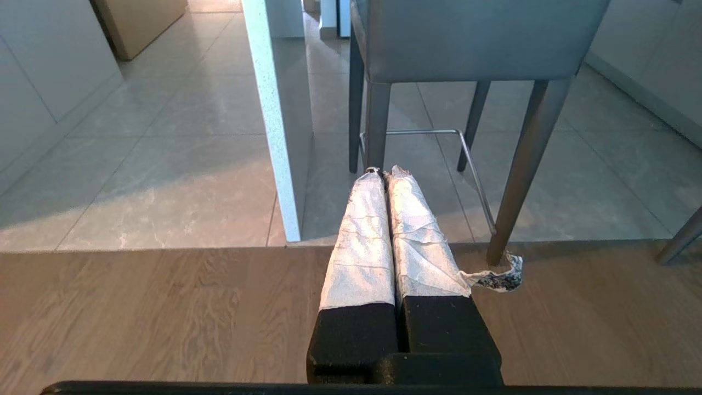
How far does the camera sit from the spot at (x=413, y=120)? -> Around 1576 mm.
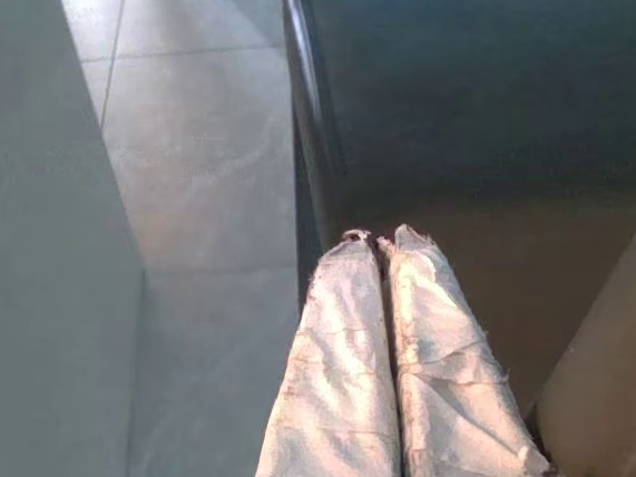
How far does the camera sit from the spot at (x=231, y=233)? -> Around 1043 mm.
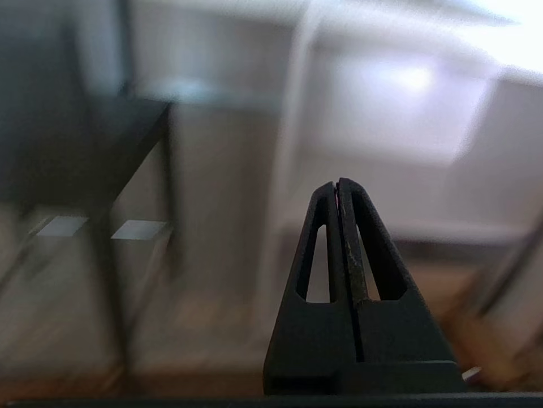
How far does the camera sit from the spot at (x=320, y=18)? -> Around 477 mm.
